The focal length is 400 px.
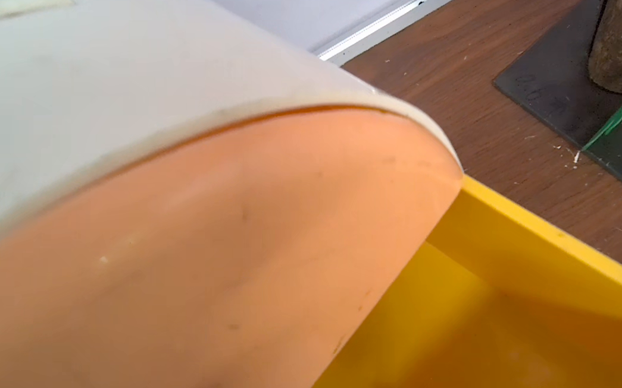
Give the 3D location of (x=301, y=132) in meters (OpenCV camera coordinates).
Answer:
(-0.001, -0.009, 0.071)

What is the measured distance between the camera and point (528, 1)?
13.40 inches

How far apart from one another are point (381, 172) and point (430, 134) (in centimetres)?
1.8

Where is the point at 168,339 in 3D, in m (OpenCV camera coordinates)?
(-0.021, 0.022, 0.067)

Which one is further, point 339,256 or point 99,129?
point 339,256

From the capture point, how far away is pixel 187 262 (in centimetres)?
6.5

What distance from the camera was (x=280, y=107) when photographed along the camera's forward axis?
0.228ft

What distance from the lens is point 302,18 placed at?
39.5 centimetres

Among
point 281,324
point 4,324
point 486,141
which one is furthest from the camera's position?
point 486,141

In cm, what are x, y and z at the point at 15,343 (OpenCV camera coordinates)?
(-3.5, 1.7, 5.6)

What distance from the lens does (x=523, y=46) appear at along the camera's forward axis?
0.323 meters

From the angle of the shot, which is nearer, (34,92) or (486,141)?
(34,92)

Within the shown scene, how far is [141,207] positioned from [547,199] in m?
0.281

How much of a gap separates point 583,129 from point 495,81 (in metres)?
0.080

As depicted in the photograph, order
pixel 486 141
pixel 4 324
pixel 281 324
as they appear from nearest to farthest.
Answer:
1. pixel 4 324
2. pixel 281 324
3. pixel 486 141

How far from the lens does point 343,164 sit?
0.077 metres

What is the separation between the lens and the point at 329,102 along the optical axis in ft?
0.242

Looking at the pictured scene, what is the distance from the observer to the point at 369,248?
0.291ft

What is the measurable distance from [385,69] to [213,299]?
0.335 metres

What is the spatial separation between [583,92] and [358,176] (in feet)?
0.963

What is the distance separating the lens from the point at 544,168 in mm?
274

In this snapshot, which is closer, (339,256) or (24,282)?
(24,282)

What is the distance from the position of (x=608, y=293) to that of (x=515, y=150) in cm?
22.2
